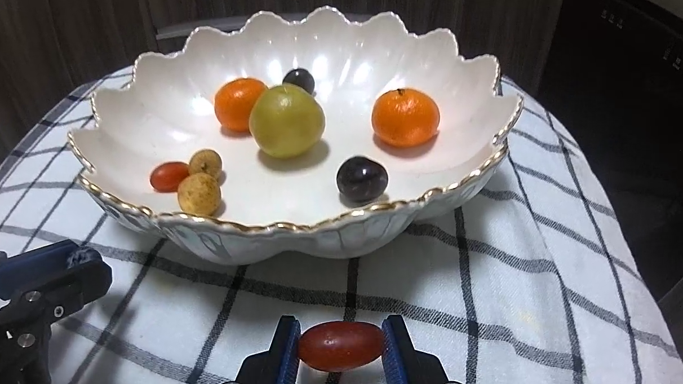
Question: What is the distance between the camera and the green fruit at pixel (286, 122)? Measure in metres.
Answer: 0.196 metres

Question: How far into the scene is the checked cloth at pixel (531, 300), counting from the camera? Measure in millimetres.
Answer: 157 millimetres

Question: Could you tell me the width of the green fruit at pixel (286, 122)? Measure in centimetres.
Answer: 4.3 centimetres

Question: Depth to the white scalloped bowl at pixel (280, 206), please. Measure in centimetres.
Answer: 19.9 centimetres

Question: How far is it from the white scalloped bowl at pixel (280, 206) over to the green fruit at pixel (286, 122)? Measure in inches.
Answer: 2.0 inches

